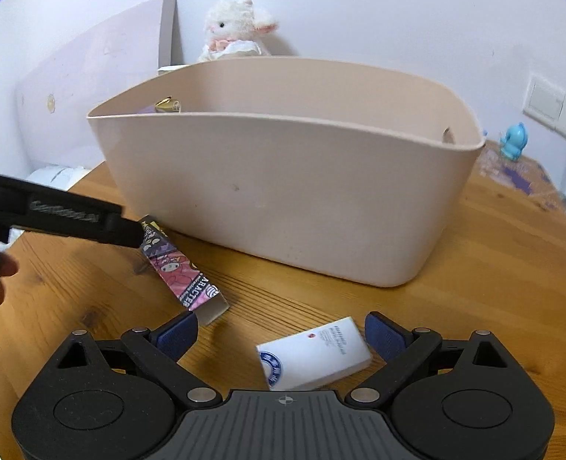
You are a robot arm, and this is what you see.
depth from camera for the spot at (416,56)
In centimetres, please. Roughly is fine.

40 cm

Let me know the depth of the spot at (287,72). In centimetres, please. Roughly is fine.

29 cm

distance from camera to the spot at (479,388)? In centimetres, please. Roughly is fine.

5 cm

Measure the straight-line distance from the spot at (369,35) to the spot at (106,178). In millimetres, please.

520 mm

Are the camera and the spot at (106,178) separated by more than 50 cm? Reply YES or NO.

NO

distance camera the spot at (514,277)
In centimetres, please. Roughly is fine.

19 cm

